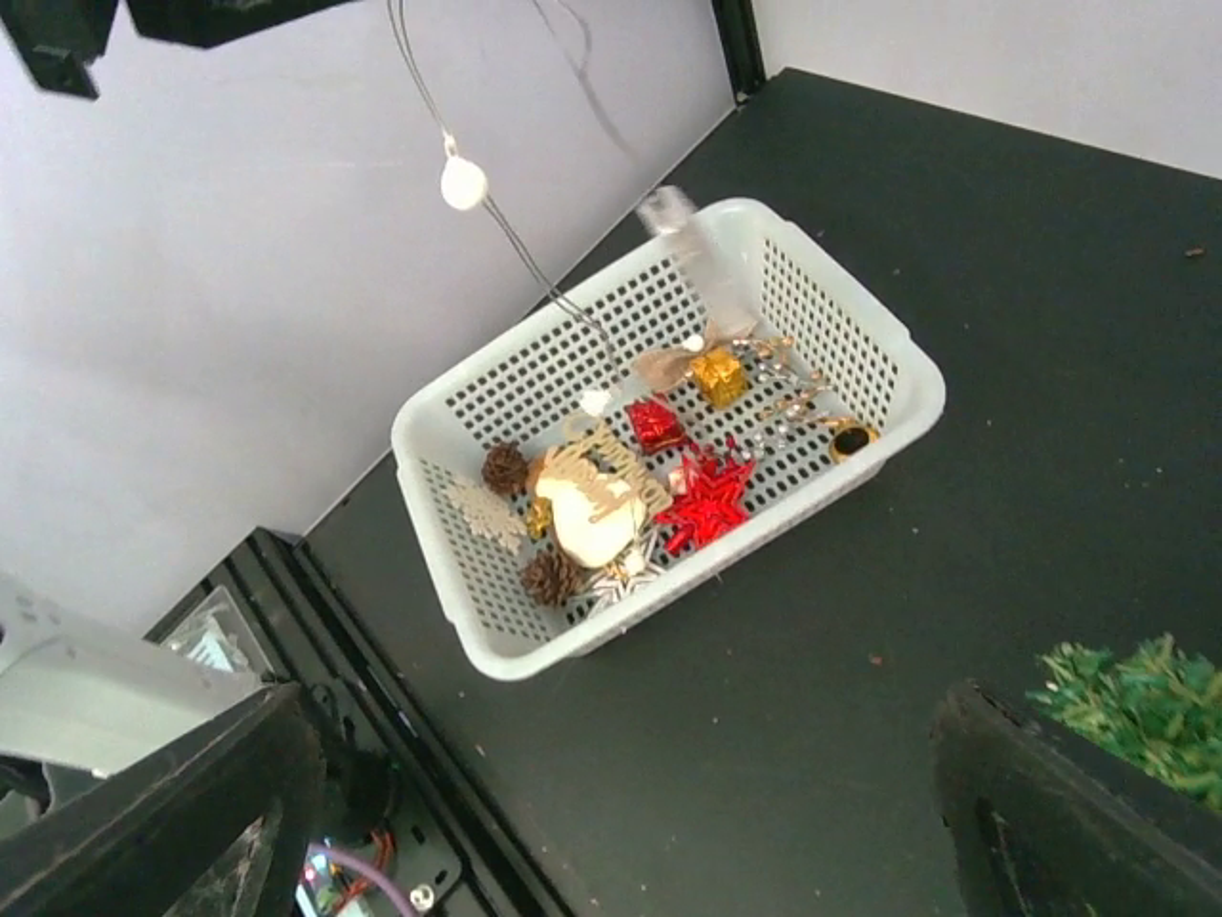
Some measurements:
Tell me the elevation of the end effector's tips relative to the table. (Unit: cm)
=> 42.8
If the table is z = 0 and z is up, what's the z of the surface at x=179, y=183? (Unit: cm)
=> 28.7
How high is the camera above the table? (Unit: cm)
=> 52.2
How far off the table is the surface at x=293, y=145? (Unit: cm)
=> 25.2
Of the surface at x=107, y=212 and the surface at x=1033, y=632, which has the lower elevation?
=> surface at x=1033, y=632
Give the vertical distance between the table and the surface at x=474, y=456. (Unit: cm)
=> 4.2
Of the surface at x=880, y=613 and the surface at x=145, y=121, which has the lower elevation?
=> surface at x=880, y=613
